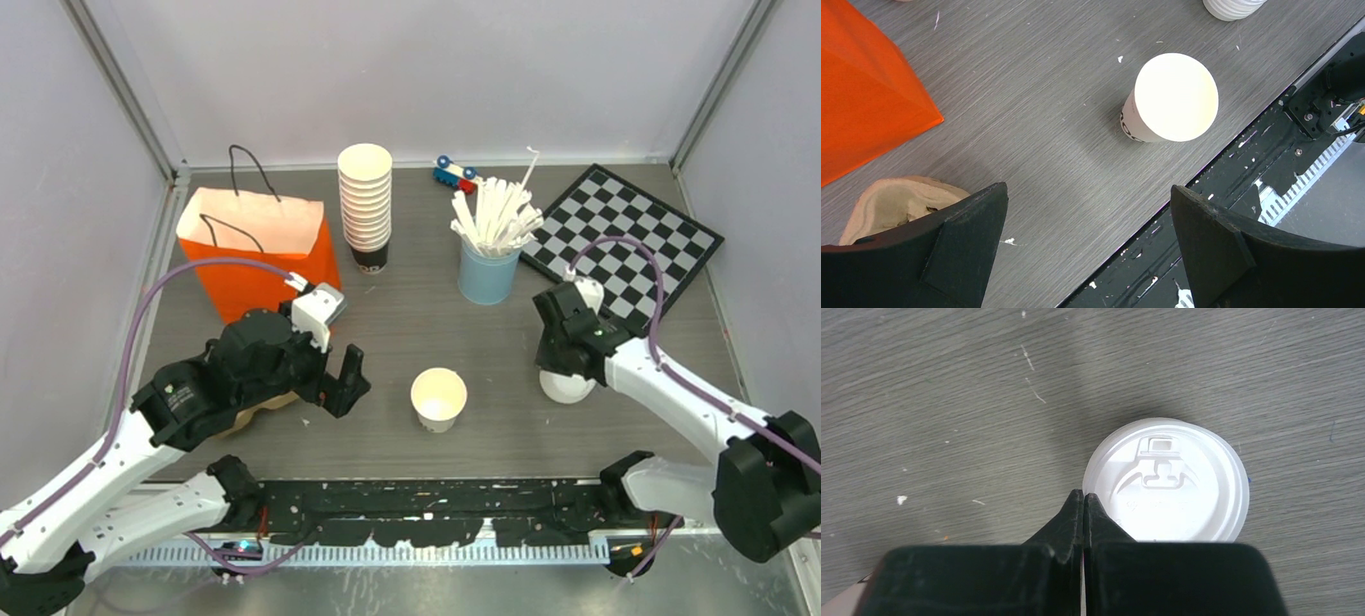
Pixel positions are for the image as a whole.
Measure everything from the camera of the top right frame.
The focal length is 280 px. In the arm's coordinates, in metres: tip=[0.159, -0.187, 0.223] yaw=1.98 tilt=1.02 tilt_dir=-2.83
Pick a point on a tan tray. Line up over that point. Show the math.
Tan tray: at (891, 199)
Going straight down, the gripper lands at: (1064, 191)
Error right in the image: about -0.170 m
Error up in the image: about -0.009 m
Image right, in the arm's axes = (cos(yaw), sin(yaw)) = (cos(1.98), sin(1.98)) = (-0.398, 0.917)
Image up, in the arm's axes = (-sin(yaw), cos(yaw)) = (-0.917, -0.398)
Move = error right * image right + error up * image up = -0.170 * (-0.398, 0.917) + (-0.009) * (-0.917, -0.398) = (0.076, -0.152) m
Goal = tip + move = (0.159, -0.187) + (0.076, -0.152) = (0.235, -0.339) m
Length of the move = sqrt(0.076^2 + (-0.152)^2) = 0.170 m
Lined up already (within 0.02 m)? 0.170 >= 0.02, so no
